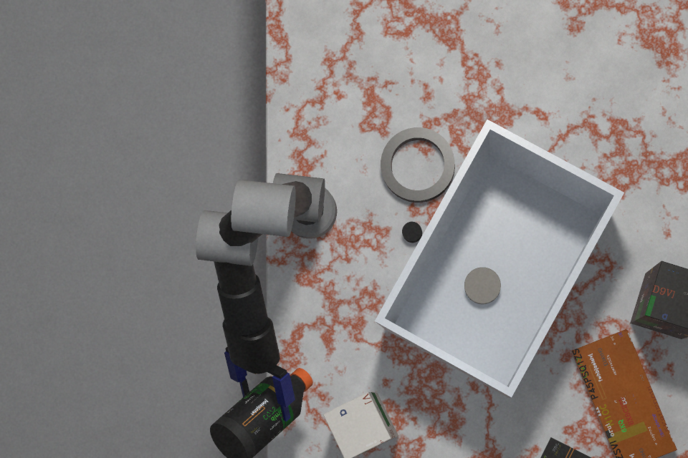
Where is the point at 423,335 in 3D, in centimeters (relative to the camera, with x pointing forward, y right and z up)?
(229.2, 11.3, -15.1)

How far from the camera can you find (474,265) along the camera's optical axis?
90.42 inches

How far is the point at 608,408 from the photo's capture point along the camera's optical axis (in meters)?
2.24

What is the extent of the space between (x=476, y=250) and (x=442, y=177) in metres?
0.11

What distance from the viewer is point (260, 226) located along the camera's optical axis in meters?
1.85

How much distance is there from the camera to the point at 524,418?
7.451 ft

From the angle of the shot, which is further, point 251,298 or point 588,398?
point 588,398

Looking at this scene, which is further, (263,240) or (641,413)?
(263,240)

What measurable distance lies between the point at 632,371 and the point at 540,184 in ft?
0.97

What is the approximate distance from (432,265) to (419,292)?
4.2cm

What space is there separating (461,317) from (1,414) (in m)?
1.08

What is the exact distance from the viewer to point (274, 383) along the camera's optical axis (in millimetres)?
2037

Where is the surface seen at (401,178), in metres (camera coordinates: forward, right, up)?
(2.322, 0.083, 0.073)

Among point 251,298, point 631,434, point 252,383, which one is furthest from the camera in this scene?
point 252,383

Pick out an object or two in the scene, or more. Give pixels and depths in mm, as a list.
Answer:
- box (623, 398): 2237 mm
- cylinder (482, 285): 2272 mm

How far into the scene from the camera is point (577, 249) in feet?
7.50

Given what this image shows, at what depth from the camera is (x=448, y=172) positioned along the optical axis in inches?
90.26

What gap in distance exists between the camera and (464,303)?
2.29 metres
